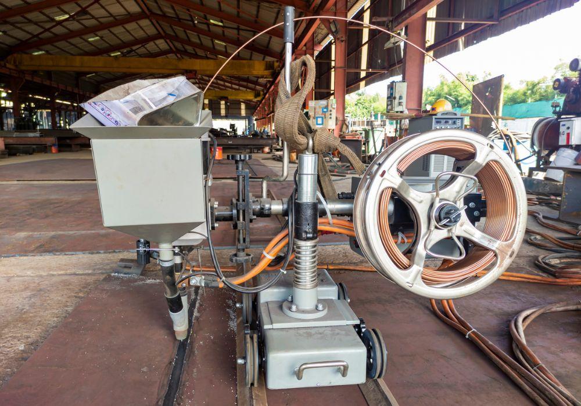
Query: Next, the distance between the wire reel at x=433, y=207 and the metal pipe at x=305, y=235.
Result: I'd say 12 inches.
Query: Estimate the camera's range to the metal pipe at x=305, y=235.
Result: I'd estimate 44 inches.
Query: Report the depth value at the wire reel at x=433, y=207.
Result: It's roughly 42 inches from the lens.
Query: distance from camera to the copper welding wire coil at x=492, y=222?
Result: About 46 inches.
Query: How far do you reckon the copper welding wire coil at x=492, y=222 is from the spot at x=274, y=326?
Result: The distance is about 24 inches.
